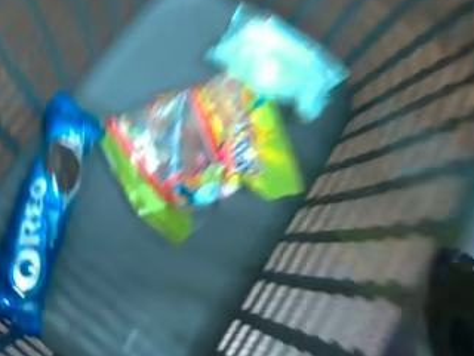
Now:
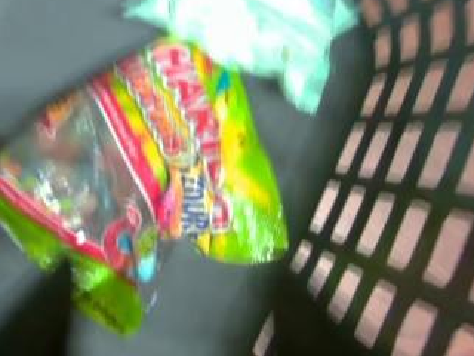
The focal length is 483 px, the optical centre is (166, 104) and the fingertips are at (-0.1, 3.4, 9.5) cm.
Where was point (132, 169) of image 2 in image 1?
[201, 132]
